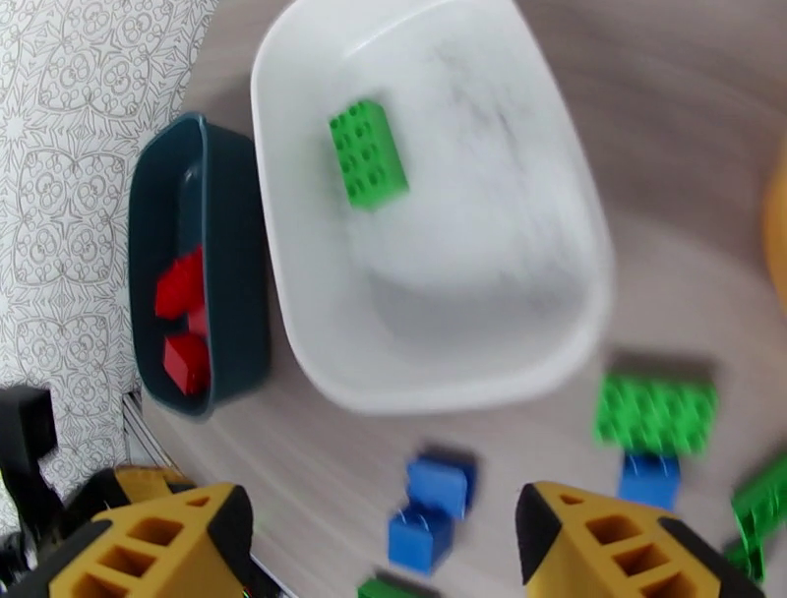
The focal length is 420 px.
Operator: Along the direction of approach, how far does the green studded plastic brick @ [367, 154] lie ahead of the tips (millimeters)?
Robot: About 184 millimeters.
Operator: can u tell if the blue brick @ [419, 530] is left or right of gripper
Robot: Going by the photo, right.
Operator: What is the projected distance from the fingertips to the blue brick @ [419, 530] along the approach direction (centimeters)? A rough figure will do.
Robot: Around 7 centimeters to go.
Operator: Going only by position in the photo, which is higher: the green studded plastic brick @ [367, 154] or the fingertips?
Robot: In the photo, the green studded plastic brick @ [367, 154] appears higher than the fingertips.
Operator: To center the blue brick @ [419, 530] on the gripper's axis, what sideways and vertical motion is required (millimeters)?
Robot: To line the gripper up with the blue brick @ [419, 530] in its own frame, it should move 14 millimeters to the right and 134 millimeters down.
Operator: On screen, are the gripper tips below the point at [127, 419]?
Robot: Yes.
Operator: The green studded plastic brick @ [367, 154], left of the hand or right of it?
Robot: The green studded plastic brick @ [367, 154]? left.
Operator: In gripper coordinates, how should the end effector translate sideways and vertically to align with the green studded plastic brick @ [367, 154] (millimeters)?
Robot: It's 16 millimeters to the left and 56 millimeters up.
